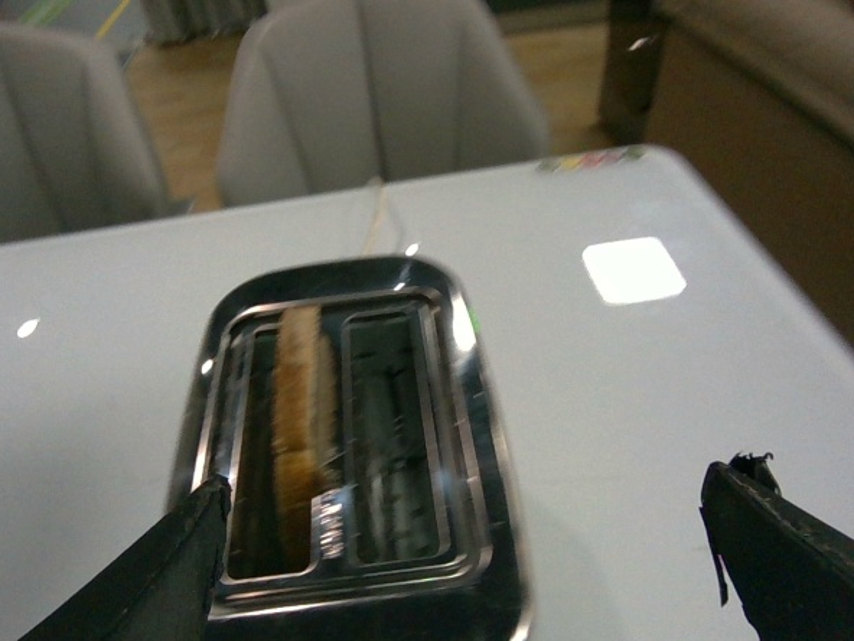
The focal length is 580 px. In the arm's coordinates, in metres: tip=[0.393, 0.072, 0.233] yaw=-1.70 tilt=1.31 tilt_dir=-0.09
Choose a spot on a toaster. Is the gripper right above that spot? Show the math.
Toaster: pixel (364, 601)
Going straight down, the gripper lands: below the picture
Offset right in the picture ~ -0.035 m
Offset up in the picture ~ 0.030 m
Picture right, in the arm's axes = (cos(yaw), sin(yaw)) = (cos(-1.70), sin(-1.70)) = (-0.129, -0.992)
Picture up, in the arm's axes = (-sin(yaw), cos(yaw)) = (0.992, -0.129)
Move = offset right * picture right + offset up * picture up = -0.035 * (-0.129, -0.992) + 0.030 * (0.992, -0.129) = (0.034, 0.031) m
Target = tip + move = (0.393, 0.072) + (0.034, 0.031) = (0.427, 0.103) m
Length of the move = sqrt(0.034**2 + 0.031**2) = 0.046 m
Lined up (within 0.02 m)? 0.046 >= 0.02, so no
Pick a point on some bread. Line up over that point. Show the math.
Bread: pixel (300, 399)
Going straight down, the gripper lands: below the picture
Offset right in the picture ~ -0.061 m
Offset up in the picture ~ 0.104 m
Picture right, in the arm's axes = (cos(yaw), sin(yaw)) = (cos(-1.70), sin(-1.70)) = (-0.129, -0.992)
Picture up, in the arm's axes = (-sin(yaw), cos(yaw)) = (0.992, -0.129)
Move = offset right * picture right + offset up * picture up = -0.061 * (-0.129, -0.992) + 0.104 * (0.992, -0.129) = (0.111, 0.047) m
Target = tip + move = (0.393, 0.072) + (0.111, 0.047) = (0.504, 0.119) m
Length of the move = sqrt(0.111**2 + 0.047**2) = 0.121 m
Already lined up (within 0.02 m)? 0.121 >= 0.02, so no
